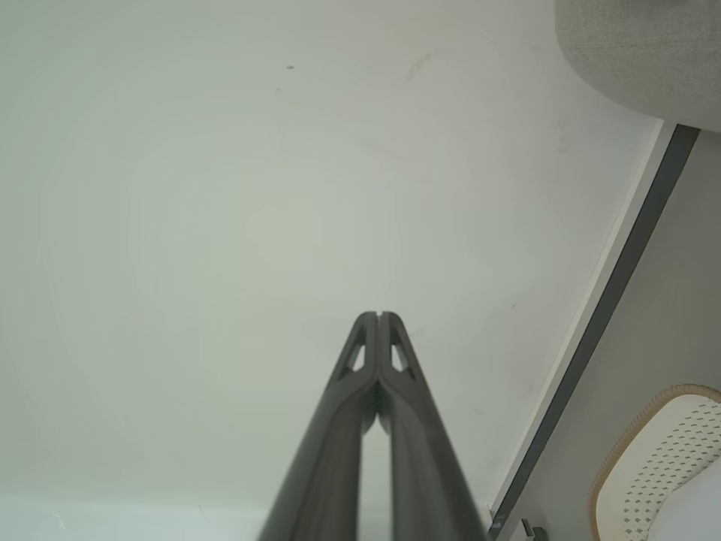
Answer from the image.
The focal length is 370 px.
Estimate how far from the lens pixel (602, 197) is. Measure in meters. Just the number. 0.563
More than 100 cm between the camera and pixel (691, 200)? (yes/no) no
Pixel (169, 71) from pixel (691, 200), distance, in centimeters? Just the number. 75.6
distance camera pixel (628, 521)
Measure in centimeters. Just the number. 44.8
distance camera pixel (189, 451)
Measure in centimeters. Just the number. 83.3
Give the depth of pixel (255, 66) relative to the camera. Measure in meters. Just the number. 0.491
